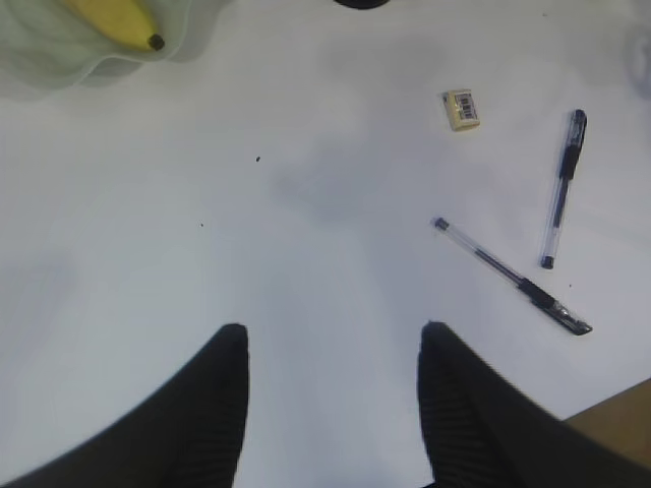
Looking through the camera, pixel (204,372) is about 3.7 in away.
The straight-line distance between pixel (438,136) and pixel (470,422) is 14.2 in.
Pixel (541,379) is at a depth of 15.4 in.
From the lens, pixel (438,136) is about 16.5 in away.
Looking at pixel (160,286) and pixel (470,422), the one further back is pixel (160,286).
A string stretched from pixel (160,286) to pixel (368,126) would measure 8.0 in.
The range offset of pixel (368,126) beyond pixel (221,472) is 12.4 in.
